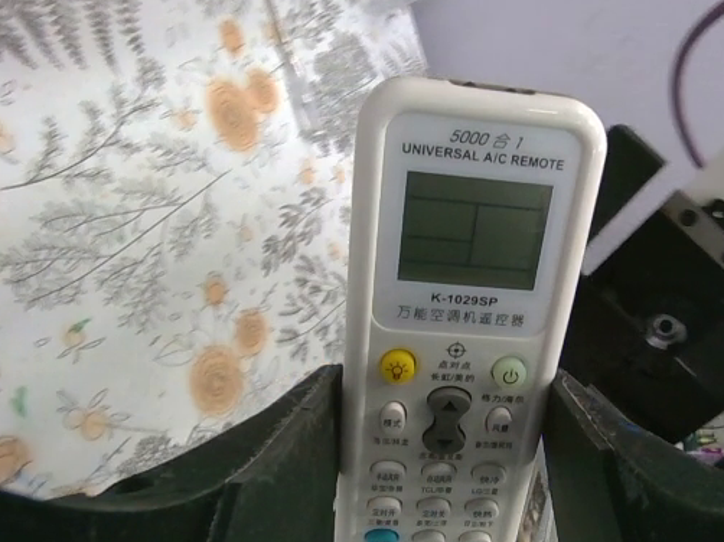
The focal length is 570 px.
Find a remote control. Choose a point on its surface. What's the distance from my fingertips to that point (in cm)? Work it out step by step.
Where the fingertips would meet: at (443, 377), depth ≈ 14.9 cm
Remote control: at (478, 178), depth ≈ 11.0 cm
Forward = object depth − fingertip depth = 11.0 − 14.9 = -3.9 cm
Right of the fingertips ≈ 0.7 cm
Down from the fingertips ≈ -4.3 cm
Total distance = √(forward² + right² + down²) = √((-3.9)² + 0.7² + (-4.3)²) = 5.8 cm
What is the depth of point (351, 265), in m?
0.118
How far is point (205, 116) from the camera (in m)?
0.344
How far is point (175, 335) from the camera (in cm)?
30.8
